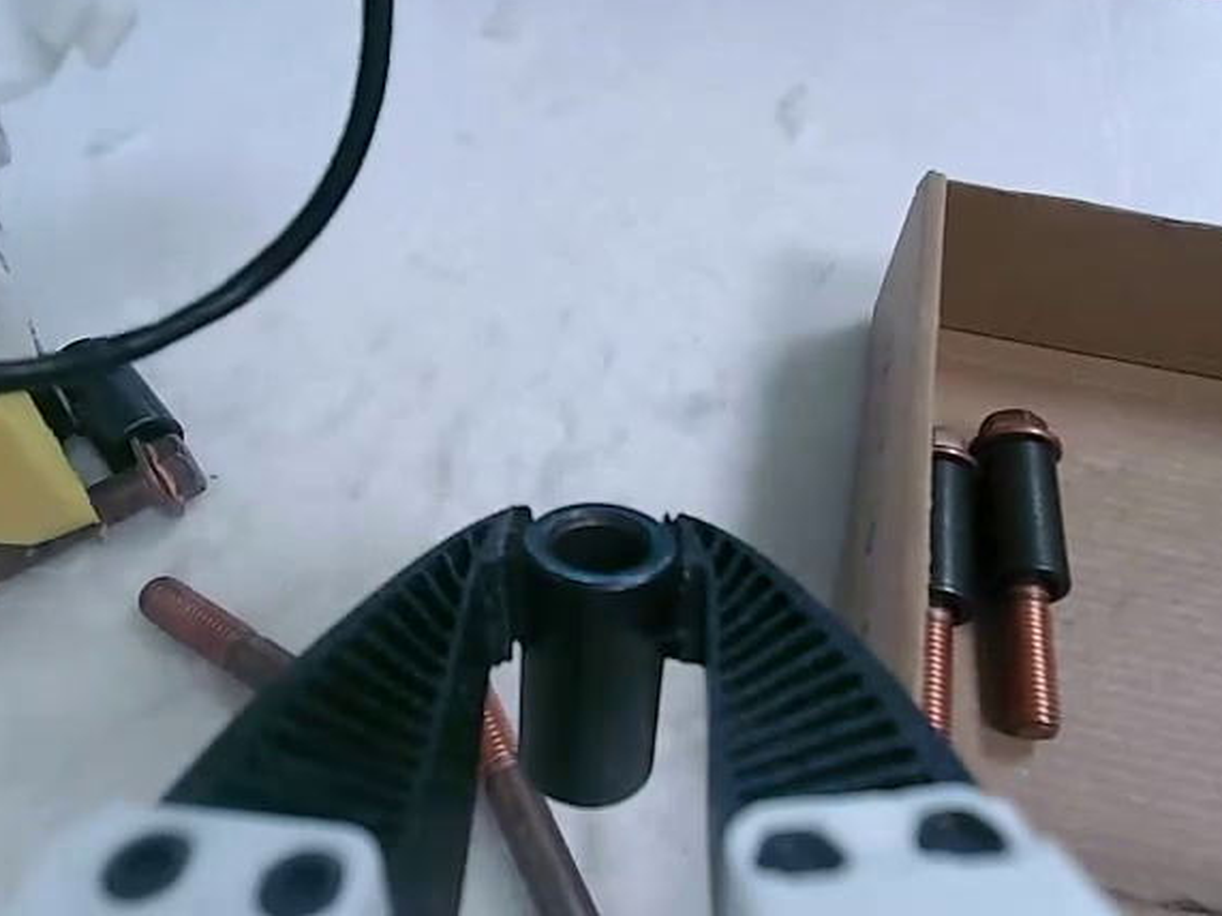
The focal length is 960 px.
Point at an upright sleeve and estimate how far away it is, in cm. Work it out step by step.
Pixel: (598, 683)
Edge pixels: (607, 506), (607, 805)
Apparent size = 805 − 506 = 299 px
Real size ≈ 4.2 cm
Depth = focal length × real size ÷ apparent size = 960 × 4.2 ÷ 299 = 13.5 cm
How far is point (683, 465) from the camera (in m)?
0.243
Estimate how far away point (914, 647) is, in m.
0.161
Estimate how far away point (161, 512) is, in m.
0.226
